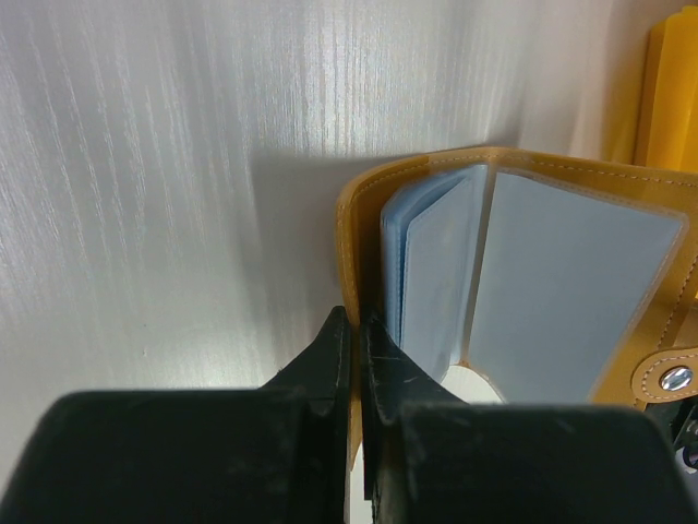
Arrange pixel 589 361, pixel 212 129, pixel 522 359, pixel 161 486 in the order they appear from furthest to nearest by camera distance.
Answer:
pixel 522 359
pixel 589 361
pixel 212 129
pixel 161 486

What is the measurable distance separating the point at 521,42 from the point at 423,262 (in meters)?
0.083

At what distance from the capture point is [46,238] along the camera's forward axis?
11.0 centimetres

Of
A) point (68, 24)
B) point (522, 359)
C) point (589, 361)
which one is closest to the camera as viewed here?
point (68, 24)

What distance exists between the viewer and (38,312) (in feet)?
0.385

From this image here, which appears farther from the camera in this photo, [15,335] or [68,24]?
[15,335]

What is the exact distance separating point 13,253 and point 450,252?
127 millimetres

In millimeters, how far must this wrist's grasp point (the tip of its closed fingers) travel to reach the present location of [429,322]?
25

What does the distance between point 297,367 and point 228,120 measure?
0.228 ft

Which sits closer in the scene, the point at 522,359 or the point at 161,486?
the point at 161,486

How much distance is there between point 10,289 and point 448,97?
0.460ft

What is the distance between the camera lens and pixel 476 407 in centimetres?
3.3

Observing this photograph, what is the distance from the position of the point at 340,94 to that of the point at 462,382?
15.5 cm

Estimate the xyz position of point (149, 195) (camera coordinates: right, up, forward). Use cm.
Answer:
(-5.6, 1.8, 11.6)

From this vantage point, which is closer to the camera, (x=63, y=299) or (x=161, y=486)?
(x=161, y=486)

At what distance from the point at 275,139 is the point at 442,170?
60mm

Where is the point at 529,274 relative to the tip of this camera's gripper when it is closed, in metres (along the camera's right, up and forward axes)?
(0.061, 0.015, 0.002)

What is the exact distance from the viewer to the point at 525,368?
6.31 inches

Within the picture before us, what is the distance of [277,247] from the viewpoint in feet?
0.457

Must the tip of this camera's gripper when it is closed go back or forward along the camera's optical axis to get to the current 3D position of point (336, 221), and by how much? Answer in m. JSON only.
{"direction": "back", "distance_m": 0.026}

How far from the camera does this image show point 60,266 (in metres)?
0.114

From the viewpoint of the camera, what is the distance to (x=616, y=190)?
0.433ft

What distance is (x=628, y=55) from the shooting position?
0.544 ft

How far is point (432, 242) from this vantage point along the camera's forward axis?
0.443 ft

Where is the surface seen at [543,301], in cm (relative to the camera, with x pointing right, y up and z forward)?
(6.6, -1.4, 14.9)

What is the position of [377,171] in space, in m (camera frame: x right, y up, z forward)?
(0.007, 0.028, 0.133)

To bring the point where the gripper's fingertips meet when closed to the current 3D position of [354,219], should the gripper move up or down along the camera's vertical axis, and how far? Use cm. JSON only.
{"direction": "up", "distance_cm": 3.1}
